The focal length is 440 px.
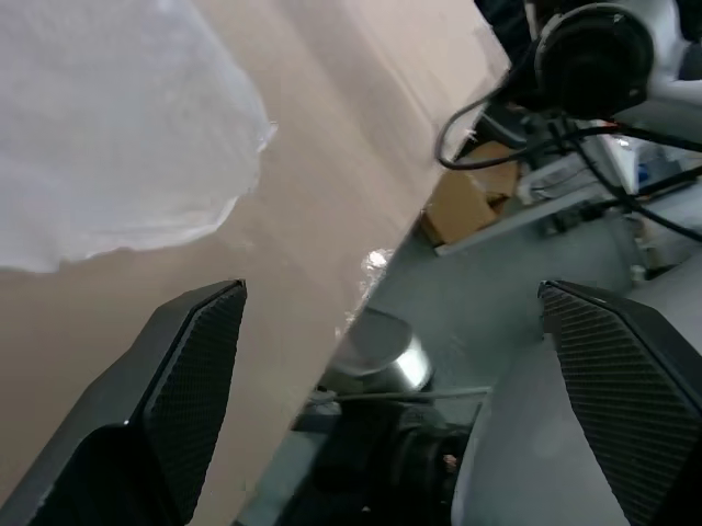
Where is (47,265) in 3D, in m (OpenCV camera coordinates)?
(-0.082, 0.000, 0.117)

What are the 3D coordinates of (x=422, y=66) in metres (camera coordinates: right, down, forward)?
(0.060, -0.167, 0.361)

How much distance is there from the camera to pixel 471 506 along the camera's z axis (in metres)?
0.16

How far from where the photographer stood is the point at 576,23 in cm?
22.2

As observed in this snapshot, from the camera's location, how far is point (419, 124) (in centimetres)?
32.2

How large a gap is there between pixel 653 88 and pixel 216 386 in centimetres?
26.4

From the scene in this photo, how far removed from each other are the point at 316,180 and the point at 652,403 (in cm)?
17.7

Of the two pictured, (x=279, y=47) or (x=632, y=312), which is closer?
(x=632, y=312)

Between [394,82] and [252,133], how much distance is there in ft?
0.54

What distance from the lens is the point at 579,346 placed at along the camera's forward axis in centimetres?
8.6

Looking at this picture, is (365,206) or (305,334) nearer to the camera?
(305,334)

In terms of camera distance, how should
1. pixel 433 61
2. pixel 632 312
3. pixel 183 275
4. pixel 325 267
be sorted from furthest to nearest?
pixel 433 61 > pixel 325 267 > pixel 183 275 > pixel 632 312

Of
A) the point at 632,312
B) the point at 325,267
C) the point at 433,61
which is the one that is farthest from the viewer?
the point at 433,61

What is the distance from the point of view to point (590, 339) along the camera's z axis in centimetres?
8.2

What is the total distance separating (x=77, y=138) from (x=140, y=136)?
22 mm

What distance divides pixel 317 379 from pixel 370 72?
21.9 cm

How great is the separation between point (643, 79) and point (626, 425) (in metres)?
0.22

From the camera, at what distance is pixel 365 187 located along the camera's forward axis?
24.7cm

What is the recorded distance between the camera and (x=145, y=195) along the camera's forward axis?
0.482ft

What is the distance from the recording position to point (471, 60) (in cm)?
45.1

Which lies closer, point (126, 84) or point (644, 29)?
point (126, 84)

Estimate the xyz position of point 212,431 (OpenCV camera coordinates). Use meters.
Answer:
(-0.026, 0.031, 0.081)

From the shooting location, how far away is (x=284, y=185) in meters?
0.20
